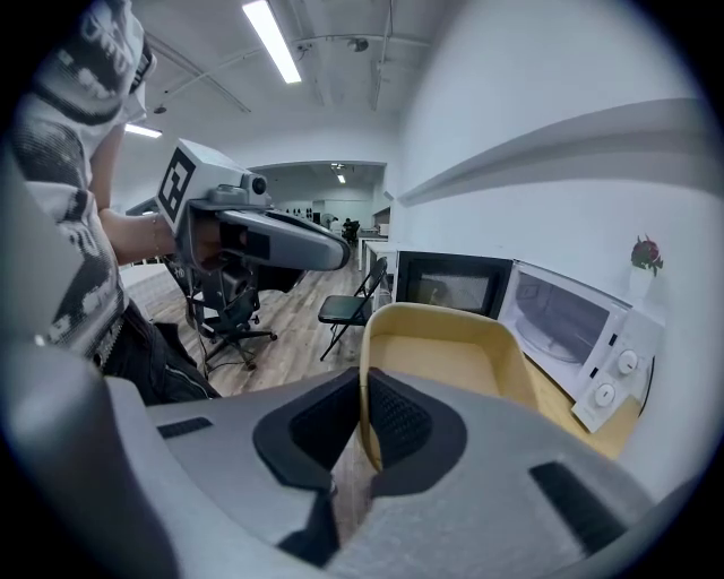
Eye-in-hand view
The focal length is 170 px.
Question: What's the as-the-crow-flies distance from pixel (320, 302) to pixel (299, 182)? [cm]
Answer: I'd say 423.2 centimeters.

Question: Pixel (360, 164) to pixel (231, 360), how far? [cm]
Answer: It comes to 370.1 centimeters.

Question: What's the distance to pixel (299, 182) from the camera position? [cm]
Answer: 453.8 centimeters from the camera.

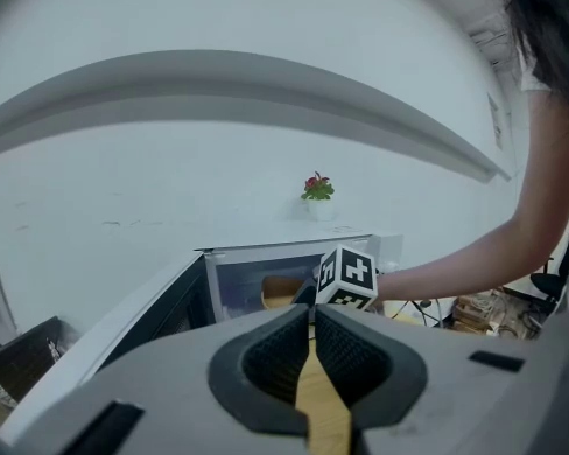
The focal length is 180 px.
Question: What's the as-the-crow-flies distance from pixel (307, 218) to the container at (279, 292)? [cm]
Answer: I'd say 25.8 centimeters.

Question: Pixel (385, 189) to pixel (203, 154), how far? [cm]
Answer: It comes to 79.6 centimeters.

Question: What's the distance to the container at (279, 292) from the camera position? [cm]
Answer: 50.0 centimeters from the camera.

